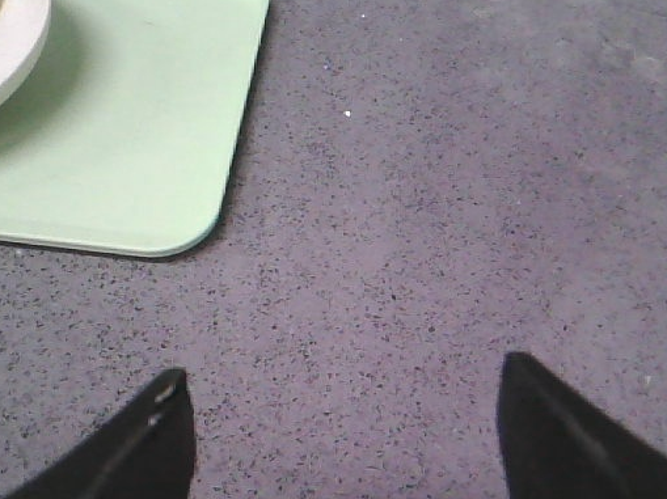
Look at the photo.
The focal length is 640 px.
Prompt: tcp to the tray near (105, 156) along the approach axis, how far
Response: 28.1 centimetres.

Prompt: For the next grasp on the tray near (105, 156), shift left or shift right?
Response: Left.

